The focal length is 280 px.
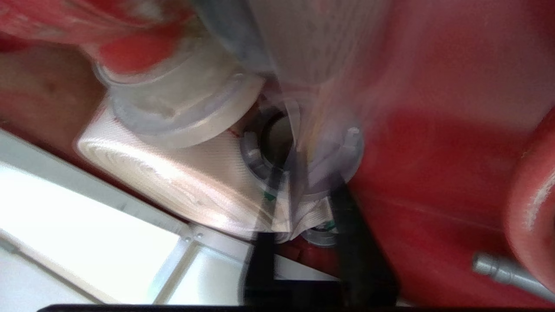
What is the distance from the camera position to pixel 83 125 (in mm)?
282

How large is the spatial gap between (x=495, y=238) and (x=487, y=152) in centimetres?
20.2

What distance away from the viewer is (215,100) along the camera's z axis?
0.507 feet

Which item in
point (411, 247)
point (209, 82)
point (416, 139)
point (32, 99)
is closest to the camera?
point (209, 82)

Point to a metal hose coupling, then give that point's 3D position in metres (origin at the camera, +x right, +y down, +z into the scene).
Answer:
(260,152), at (-0.015, -0.003, 0.238)

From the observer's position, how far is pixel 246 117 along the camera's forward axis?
0.257 metres

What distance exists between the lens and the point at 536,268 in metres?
0.155

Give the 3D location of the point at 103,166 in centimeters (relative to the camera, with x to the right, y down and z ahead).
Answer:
(-18.5, 1.1, 29.6)

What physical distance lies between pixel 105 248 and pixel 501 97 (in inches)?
26.49

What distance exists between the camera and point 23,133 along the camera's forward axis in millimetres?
239

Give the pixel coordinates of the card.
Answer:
[303,56]

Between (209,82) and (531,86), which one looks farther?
(531,86)

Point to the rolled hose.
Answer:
(173,173)

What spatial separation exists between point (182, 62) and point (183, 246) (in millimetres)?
380

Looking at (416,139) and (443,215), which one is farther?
(443,215)

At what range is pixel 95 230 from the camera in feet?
1.943

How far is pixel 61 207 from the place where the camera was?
641 mm

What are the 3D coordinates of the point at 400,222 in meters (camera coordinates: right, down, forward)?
(0.193, 0.105, 0.442)

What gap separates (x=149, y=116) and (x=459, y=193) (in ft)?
1.230

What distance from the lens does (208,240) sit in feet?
1.455

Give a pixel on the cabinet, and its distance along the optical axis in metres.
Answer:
(433,143), 0.293 metres
